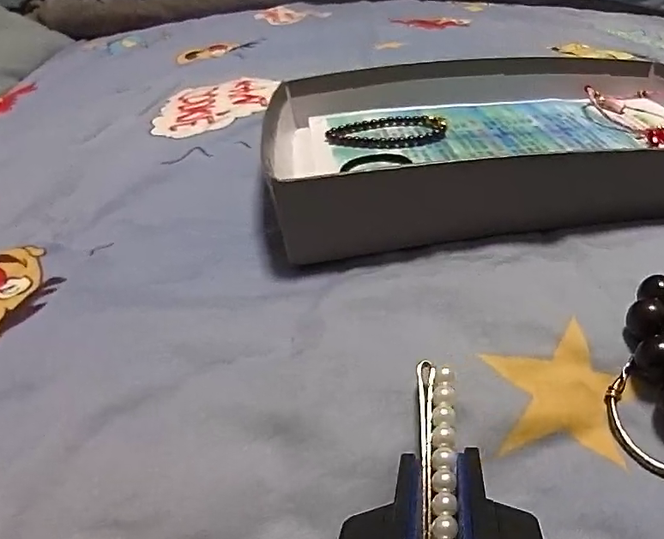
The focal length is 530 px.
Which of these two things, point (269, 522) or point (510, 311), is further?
point (510, 311)

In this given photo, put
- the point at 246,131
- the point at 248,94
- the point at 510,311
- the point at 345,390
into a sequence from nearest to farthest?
the point at 345,390
the point at 510,311
the point at 246,131
the point at 248,94

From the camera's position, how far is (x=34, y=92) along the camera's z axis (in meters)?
0.605

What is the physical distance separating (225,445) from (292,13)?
3.136 feet

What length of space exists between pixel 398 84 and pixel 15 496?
0.330 m

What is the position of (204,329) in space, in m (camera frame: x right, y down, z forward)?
(-0.043, 0.019, 0.171)

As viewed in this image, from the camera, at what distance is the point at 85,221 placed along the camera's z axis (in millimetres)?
269

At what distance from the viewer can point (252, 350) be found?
6.27 inches

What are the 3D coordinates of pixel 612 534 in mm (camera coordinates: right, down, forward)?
(64, 62, 100)

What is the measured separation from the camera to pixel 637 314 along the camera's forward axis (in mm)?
140

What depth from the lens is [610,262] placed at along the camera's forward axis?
0.590ft

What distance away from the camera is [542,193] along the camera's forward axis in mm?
196

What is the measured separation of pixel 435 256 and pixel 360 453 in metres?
0.092

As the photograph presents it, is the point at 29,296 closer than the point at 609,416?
No

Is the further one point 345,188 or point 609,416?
point 345,188

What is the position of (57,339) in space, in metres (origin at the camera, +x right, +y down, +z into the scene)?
(-0.102, 0.022, 0.174)

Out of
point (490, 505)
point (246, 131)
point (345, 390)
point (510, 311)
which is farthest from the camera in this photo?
point (246, 131)

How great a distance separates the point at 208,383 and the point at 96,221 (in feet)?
0.528

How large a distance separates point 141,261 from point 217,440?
0.114 m

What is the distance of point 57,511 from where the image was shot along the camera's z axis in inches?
4.57

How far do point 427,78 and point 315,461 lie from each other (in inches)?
11.84

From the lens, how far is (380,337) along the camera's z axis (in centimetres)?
15.8

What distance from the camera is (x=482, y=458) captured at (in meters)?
0.122
